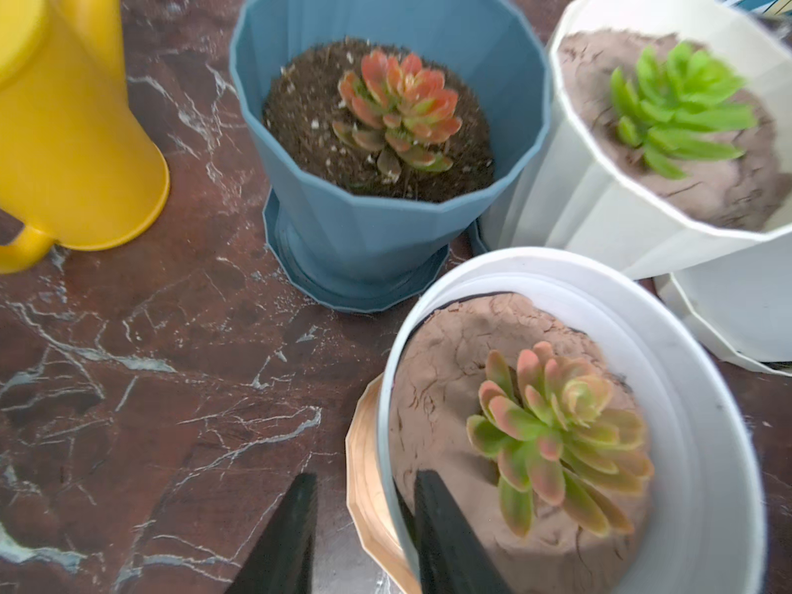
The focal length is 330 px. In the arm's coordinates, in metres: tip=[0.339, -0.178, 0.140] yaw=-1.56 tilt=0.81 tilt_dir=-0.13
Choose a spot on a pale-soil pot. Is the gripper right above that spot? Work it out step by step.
Pale-soil pot: at (693, 436)
Spot straight below the gripper: (337, 447)
Gap right in the image ~ 0.125 m
Gap up in the image ~ 0.010 m
Image right, in the arm's axes = (cos(yaw), sin(yaw)) = (cos(-1.56), sin(-1.56)) = (0.011, -1.000)
Image up, in the arm's axes = (-sin(yaw), cos(yaw)) = (1.000, 0.011)
Move = gap right * image right + gap up * image up = 0.125 * (0.011, -1.000) + 0.010 * (1.000, 0.011) = (0.011, -0.125) m
Target = tip + move = (0.339, -0.178) + (0.011, -0.125) = (0.350, -0.303) m
Length of the move = sqrt(0.011**2 + (-0.125)**2) = 0.125 m
Lined up (within 0.02 m)? 0.125 >= 0.02, so no
